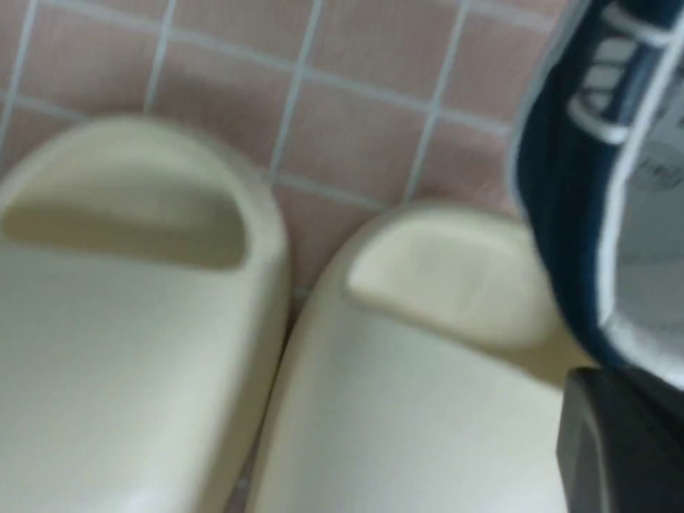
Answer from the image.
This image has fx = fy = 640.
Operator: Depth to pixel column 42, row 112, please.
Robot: Roughly 23.3 cm
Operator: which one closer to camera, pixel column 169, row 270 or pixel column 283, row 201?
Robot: Pixel column 169, row 270
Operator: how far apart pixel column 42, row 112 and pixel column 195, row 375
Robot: Roughly 12.2 cm
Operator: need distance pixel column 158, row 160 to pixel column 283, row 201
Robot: Roughly 4.6 cm
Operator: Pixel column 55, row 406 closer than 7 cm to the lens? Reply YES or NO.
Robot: NO
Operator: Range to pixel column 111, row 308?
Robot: Roughly 17.9 cm
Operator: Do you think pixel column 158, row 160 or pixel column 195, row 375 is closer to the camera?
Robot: Pixel column 195, row 375
